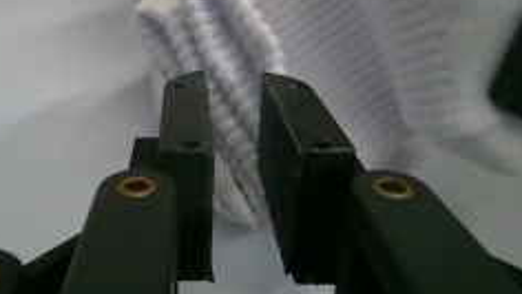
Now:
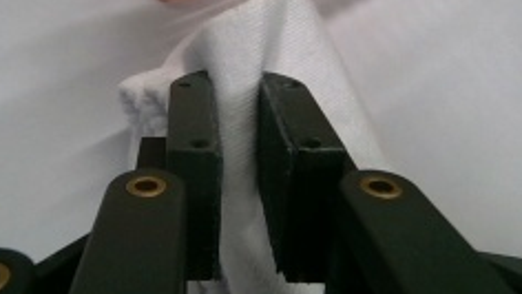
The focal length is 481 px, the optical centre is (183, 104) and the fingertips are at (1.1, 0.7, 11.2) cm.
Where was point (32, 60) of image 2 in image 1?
[46, 3]
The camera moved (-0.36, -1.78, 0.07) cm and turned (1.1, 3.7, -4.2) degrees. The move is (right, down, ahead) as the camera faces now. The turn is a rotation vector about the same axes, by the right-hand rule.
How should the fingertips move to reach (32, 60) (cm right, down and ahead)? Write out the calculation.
Same point in image 1: (46, 3)
Lens distortion: small
With the camera's turn undone = (46, 3) rotated by (-1.1, -3.7, 4.2) degrees = (20, 0)
Parallax in y = 0 − 60 = -60 px
Pixels from centre = 0 − 104 = -104 px
Depth = (focal length × move down − pixels from centre × move ahead) ÷ parallax = (481 × (-1.78) − (-104) × 0.07) ÷ (-60) = (-856.18 − (-7.28)) ÷ (-60) = -848.9 ÷ (-60) = 14.1 cm
Right of the camera = (x − centre x) × depth ÷ focal length = (32 − 183) × 14.1 ÷ 481 = -4.4 cm
Down from the camera = (y − centre y) × depth ÷ focal length = (60 − 104) × 14.1 ÷ 481 = -1.3 cm
From the fingertips = (right, down, depth) − fingertips = (-4.4, -1.3, 14.1) − (1.1, 0.7, 11.2) = (-5.5, -2.0, 2.9) cm
Between the fingers? no
